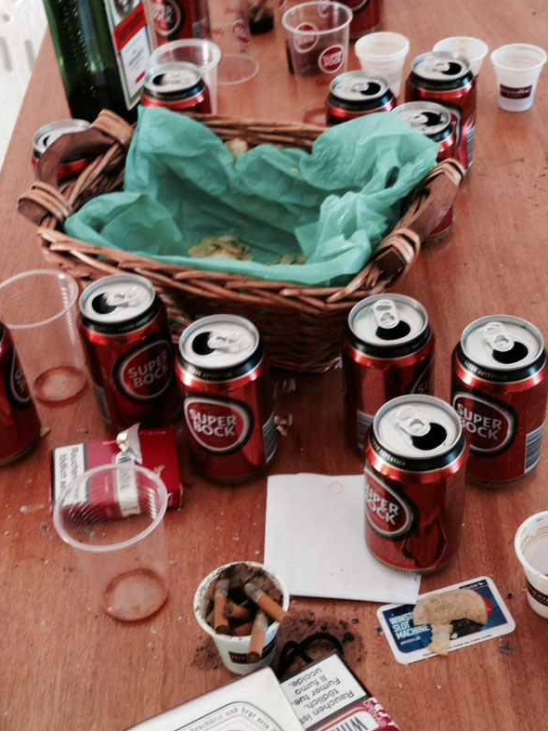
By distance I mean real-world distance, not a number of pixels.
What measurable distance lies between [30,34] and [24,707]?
187 cm

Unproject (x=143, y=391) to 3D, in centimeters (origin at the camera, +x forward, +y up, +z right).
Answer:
(92, -2, -12)

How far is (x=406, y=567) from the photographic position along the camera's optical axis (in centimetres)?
80

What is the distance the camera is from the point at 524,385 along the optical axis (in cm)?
78

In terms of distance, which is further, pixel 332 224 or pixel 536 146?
pixel 536 146

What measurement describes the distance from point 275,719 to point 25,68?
2010 mm

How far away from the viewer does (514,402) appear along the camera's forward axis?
794 millimetres

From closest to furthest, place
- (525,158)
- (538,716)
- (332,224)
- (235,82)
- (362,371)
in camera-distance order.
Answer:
(538,716), (362,371), (332,224), (525,158), (235,82)

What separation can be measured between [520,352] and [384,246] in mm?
170

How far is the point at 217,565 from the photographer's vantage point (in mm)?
834

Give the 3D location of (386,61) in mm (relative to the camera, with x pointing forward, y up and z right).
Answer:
(1388, 441, 164)

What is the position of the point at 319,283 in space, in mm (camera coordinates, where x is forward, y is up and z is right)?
(903, 77, 44)

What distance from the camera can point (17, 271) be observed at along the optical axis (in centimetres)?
117

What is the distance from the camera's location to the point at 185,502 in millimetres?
892

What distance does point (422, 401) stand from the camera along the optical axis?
77 cm

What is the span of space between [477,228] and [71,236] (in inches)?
19.7

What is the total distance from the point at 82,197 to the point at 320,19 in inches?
22.9

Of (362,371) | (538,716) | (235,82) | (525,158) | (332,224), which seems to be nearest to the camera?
(538,716)

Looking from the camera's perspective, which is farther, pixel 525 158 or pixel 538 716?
pixel 525 158

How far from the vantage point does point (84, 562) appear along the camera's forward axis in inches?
32.1

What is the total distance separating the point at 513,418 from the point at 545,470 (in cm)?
10

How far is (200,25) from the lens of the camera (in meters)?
1.54

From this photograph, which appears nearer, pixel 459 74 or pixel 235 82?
pixel 459 74
